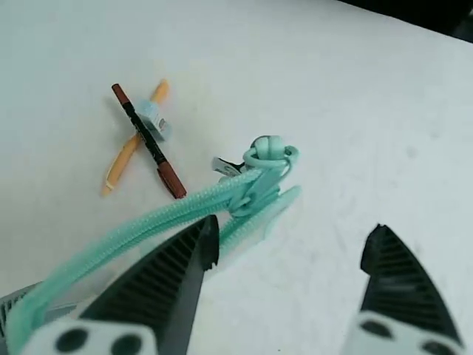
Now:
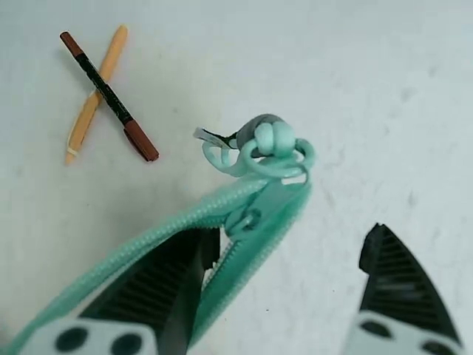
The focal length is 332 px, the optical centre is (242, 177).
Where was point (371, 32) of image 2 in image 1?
[379, 99]
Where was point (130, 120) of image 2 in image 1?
[164, 161]
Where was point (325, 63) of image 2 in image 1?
[339, 122]
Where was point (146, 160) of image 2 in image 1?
[175, 197]
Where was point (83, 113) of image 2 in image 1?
[123, 153]
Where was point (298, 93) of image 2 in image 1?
[314, 147]
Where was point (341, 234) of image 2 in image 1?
[351, 278]
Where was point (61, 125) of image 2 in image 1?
[102, 162]
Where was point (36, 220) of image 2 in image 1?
[68, 247]
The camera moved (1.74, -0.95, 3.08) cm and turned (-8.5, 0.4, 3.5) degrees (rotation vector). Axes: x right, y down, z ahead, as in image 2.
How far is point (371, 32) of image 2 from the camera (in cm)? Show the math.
Match in image 1: (379, 99)
Lens distortion: small
Without the rotation = (379, 99) rotated by (8.5, -0.4, -3.5) degrees = (376, 36)
Disparity in x = 376 − 371 = 5 px, too small to triangulate
Depth by eye ≈ 31.0 cm
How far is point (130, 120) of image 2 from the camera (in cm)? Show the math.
Match in image 1: (164, 161)
Lens distortion: small
Without the rotation = (164, 161) rotated by (8.5, -0.4, -3.5) degrees = (158, 116)
Disparity in x = 158 − 130 = 28 px
Pixels from centre = 158 − 242 = -84 px
Depth = (focal length × move right − pixels from centre × move ahead) / disparity = (332 × 1.74 − (-84) × 3.08) / 28 = (577.68 − (-258.72)) / 28 = 836.4 / 28 = 29.9 cm
